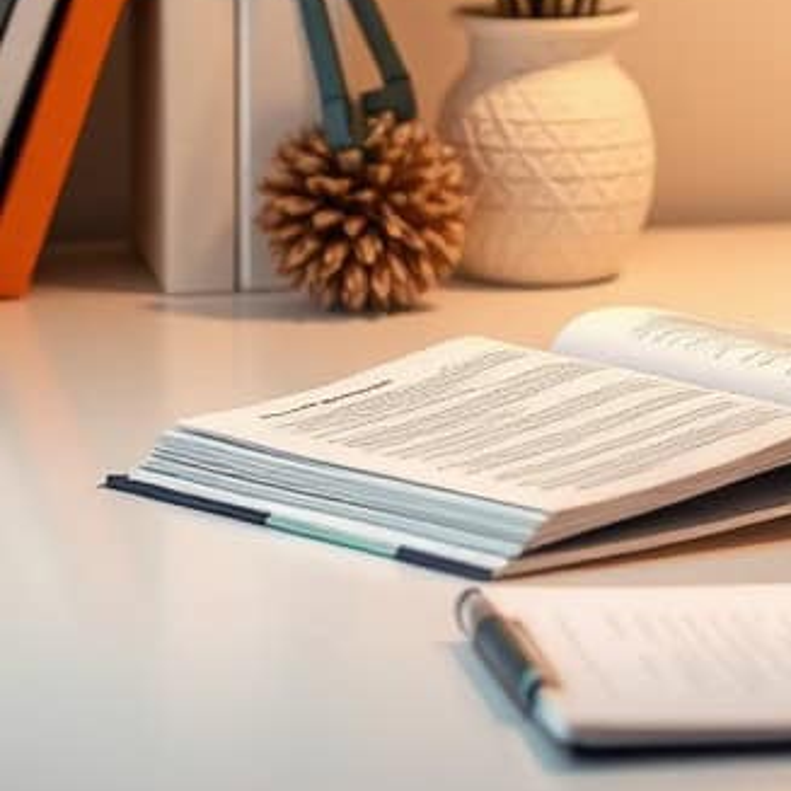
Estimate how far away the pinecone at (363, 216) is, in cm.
238.3
